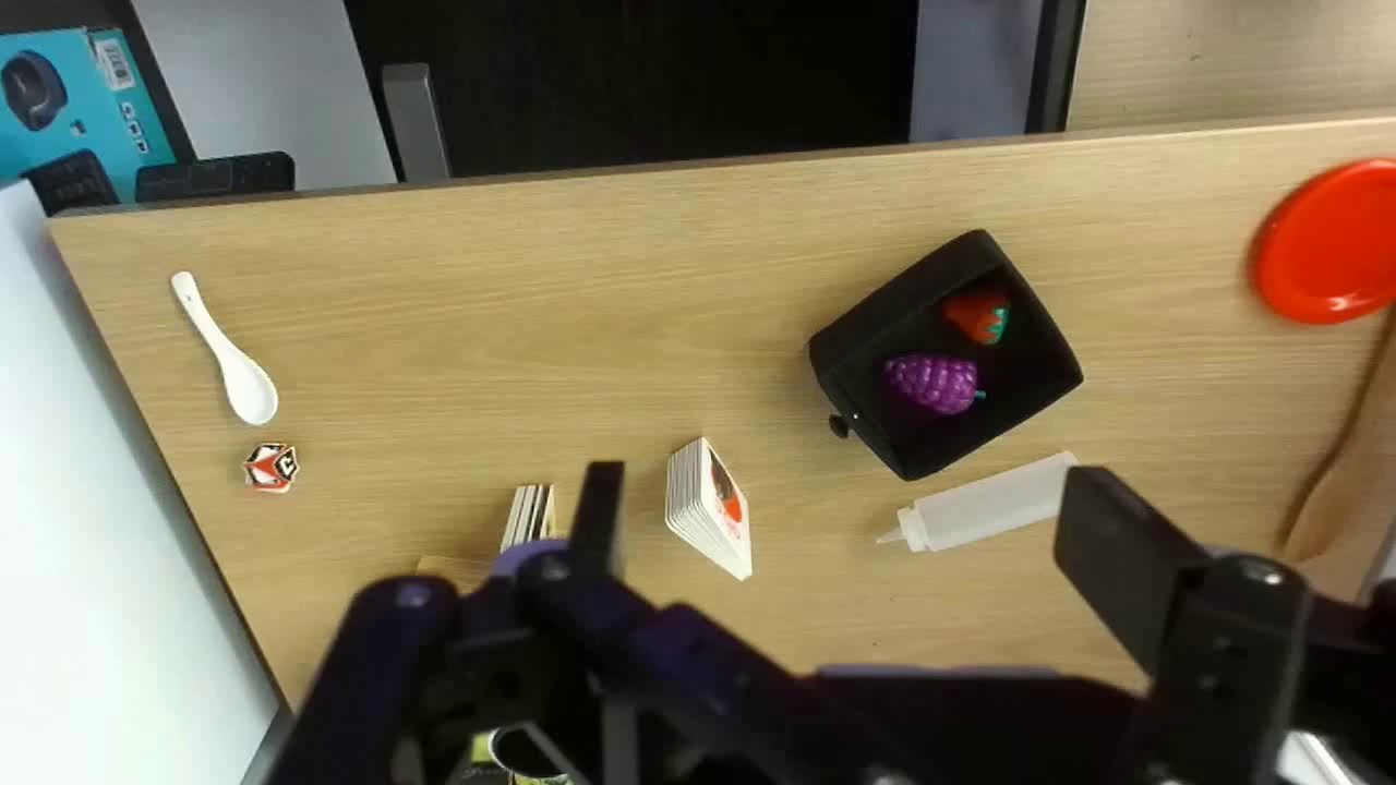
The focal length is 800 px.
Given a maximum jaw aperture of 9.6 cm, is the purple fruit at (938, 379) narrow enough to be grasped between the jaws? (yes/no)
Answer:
yes
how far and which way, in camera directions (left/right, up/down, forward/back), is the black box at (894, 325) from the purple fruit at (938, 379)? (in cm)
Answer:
left 5 cm, up 4 cm, back 5 cm
